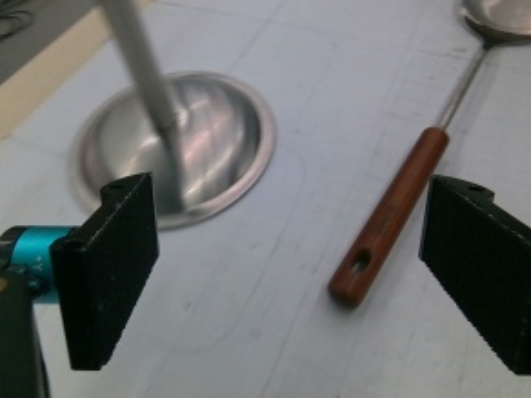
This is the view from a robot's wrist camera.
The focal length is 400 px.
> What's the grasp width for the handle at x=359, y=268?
approx. 0.016 m
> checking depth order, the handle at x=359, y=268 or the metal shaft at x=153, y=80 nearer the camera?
the handle
